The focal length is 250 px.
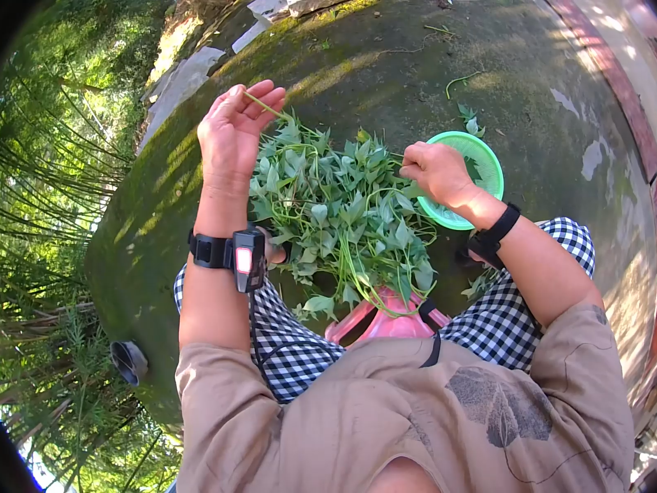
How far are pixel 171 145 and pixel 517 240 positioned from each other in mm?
1162

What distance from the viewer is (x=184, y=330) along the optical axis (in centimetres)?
27.4

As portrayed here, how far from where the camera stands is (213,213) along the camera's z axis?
26.3 cm

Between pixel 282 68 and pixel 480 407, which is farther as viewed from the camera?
pixel 282 68

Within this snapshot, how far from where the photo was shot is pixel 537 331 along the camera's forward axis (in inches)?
10.58

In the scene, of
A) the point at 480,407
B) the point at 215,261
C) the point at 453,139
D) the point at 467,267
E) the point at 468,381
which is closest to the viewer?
the point at 480,407

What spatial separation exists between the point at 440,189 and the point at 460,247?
473 mm

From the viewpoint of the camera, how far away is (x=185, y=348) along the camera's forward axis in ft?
0.844

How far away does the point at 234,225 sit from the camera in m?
0.280

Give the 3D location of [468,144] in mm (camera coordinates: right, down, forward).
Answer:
(420, -316, 645)

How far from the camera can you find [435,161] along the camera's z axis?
0.290 metres

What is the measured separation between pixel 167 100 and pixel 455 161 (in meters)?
2.122

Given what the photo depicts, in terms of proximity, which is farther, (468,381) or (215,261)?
(215,261)

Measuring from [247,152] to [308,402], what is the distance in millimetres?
293

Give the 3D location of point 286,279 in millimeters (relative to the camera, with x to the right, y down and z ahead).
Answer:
(-147, 115, 866)

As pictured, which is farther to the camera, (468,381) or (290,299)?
(290,299)

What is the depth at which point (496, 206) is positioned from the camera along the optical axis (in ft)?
0.891

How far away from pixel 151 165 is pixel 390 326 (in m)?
1.155

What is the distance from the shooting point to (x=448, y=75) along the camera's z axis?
664mm

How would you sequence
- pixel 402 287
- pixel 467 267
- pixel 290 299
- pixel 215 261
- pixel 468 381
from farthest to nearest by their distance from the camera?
pixel 290 299 → pixel 467 267 → pixel 402 287 → pixel 215 261 → pixel 468 381

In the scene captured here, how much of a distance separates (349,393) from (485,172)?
0.728 m

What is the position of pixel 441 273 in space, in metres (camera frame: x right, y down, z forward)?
(0.357, 0.087, 0.742)

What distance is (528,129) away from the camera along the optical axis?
63.0 cm
